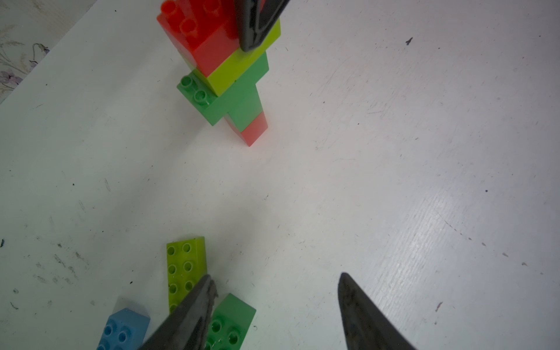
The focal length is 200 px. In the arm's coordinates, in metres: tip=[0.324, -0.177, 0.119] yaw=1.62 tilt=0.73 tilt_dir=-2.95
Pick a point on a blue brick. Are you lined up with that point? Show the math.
Blue brick: pixel (125, 328)
Spot straight below the gripper: (292, 252)
Offset right in the image ≈ -0.157 m
Offset up in the image ≈ -0.062 m
Image right, in the arm's axes = (cos(yaw), sin(yaw)) = (cos(1.62), sin(1.62)) = (-0.049, 0.999)
Image up, in the arm's axes = (-sin(yaw), cos(yaw)) = (-0.999, -0.049)
Move = offset right · image right + offset up · image up = -0.157 · (-0.049, 0.999) + (-0.062) · (-0.999, -0.049) = (0.070, -0.154) m
Goal = tip + move = (0.324, -0.177) + (0.070, -0.154) = (0.394, -0.331) m
Distance to move = √(0.070² + (-0.154)²) = 0.169 m
Lined up (within 0.02 m)? 0.169 ≥ 0.02, so no
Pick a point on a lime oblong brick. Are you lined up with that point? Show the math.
Lime oblong brick: pixel (187, 270)
Spot straight below the gripper: (292, 252)
Offset right in the image ≈ -0.099 m
Offset up in the image ≈ -0.013 m
Image right, in the arm's axes = (cos(yaw), sin(yaw)) = (cos(1.62), sin(1.62)) = (-0.049, 0.999)
Image up, in the arm's axes = (-sin(yaw), cos(yaw)) = (-0.999, -0.049)
Move = offset right · image right + offset up · image up = -0.099 · (-0.049, 0.999) + (-0.013) · (-0.999, -0.049) = (0.018, -0.098) m
Goal = tip + move = (0.324, -0.177) + (0.018, -0.098) = (0.342, -0.275) m
Distance to move = √(0.018² + (-0.098)²) = 0.100 m
Lined up (within 0.02 m)? 0.100 ≥ 0.02, so no
